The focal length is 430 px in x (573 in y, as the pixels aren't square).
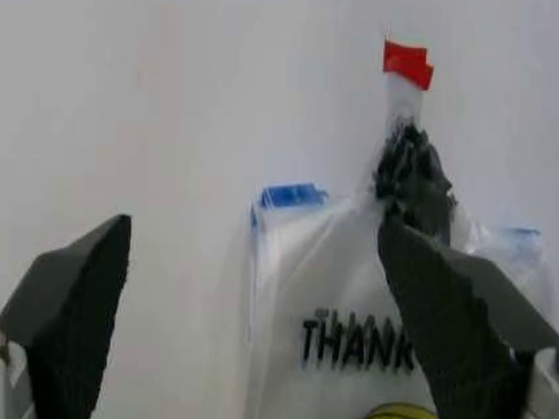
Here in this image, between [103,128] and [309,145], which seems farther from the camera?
[309,145]

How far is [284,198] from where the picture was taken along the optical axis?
0.434 metres

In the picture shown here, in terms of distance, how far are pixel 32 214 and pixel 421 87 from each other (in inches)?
16.29

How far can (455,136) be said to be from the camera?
509 millimetres

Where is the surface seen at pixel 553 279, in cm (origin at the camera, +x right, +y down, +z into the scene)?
(32.1, 6.4, 55.3)

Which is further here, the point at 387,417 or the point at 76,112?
the point at 387,417

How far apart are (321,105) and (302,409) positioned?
231 millimetres

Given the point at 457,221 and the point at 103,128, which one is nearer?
the point at 103,128

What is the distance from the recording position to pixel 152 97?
412 millimetres

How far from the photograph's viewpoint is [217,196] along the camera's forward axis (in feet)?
1.423

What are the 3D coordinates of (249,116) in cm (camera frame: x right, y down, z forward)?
(-3.1, -7.0, 44.1)

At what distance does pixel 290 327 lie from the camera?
0.403 meters

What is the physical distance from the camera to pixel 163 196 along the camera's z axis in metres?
0.418

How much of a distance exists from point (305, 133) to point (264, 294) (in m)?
0.142

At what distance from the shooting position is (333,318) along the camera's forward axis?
1.412ft

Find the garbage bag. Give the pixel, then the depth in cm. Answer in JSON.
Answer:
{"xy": [357, 401], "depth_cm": 44.5}

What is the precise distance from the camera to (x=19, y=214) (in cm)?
37.8

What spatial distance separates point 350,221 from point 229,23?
7.44 inches
